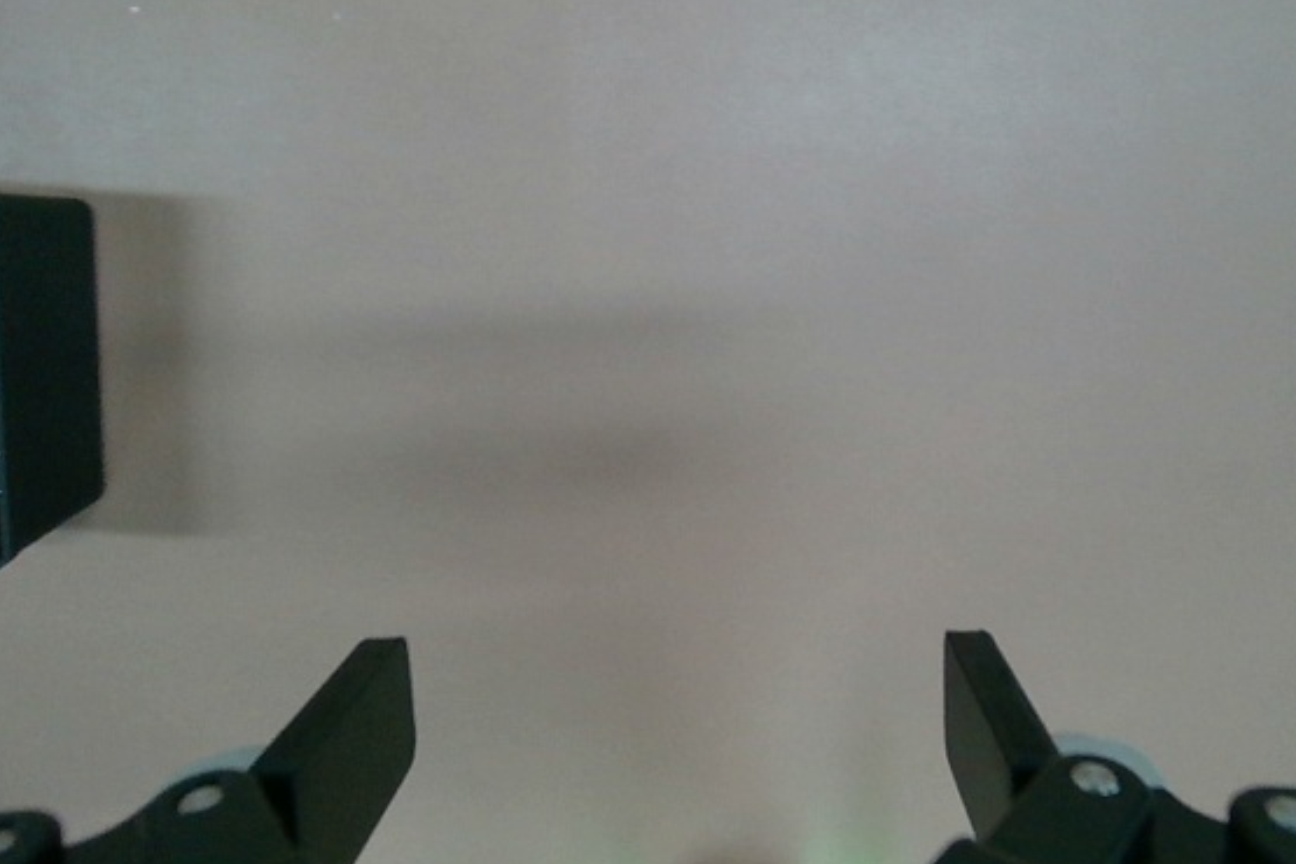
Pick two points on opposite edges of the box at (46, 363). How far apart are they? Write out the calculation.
True size ≈ 22.1 cm
Endpoints: (46, 197), (46, 533)
Size in the image = 533 − 197 = 336 px
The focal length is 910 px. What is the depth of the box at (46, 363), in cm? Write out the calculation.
Distance from the camera = focal length × true size ÷ size in the image = 910 × 22.1 ÷ 336 = 59.9 cm
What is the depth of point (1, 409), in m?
0.540
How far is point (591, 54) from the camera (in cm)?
61.5
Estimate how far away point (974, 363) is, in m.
0.643
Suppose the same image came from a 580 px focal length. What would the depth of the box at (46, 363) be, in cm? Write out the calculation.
Distance from the camera = focal length × true size ÷ size in the image = 580 × 22.1 ÷ 336 = 38.1 cm
